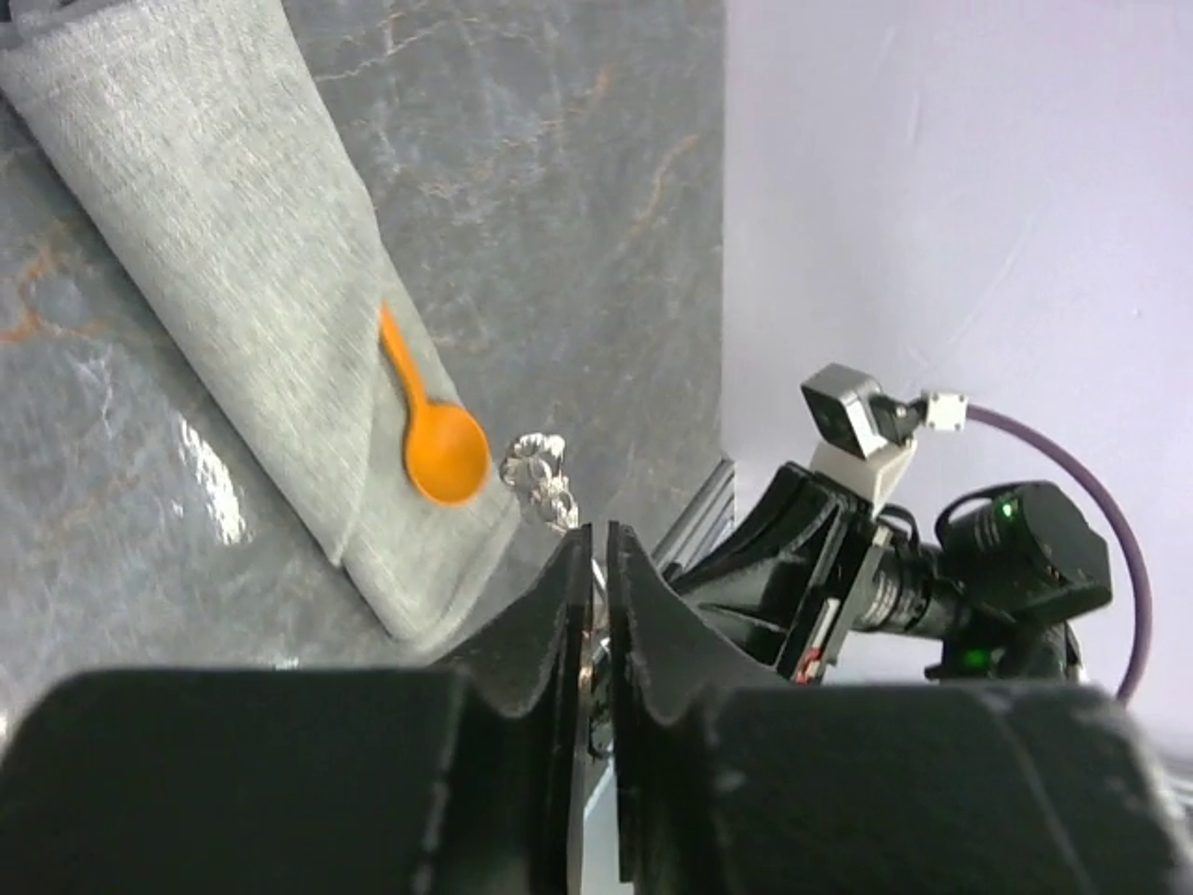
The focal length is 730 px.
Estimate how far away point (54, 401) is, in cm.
18.9
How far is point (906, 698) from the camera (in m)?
0.034
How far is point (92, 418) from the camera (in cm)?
19.9
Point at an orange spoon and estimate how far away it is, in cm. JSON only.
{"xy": [444, 437], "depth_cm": 31.0}
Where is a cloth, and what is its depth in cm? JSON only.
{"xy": [179, 116], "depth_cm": 18.6}
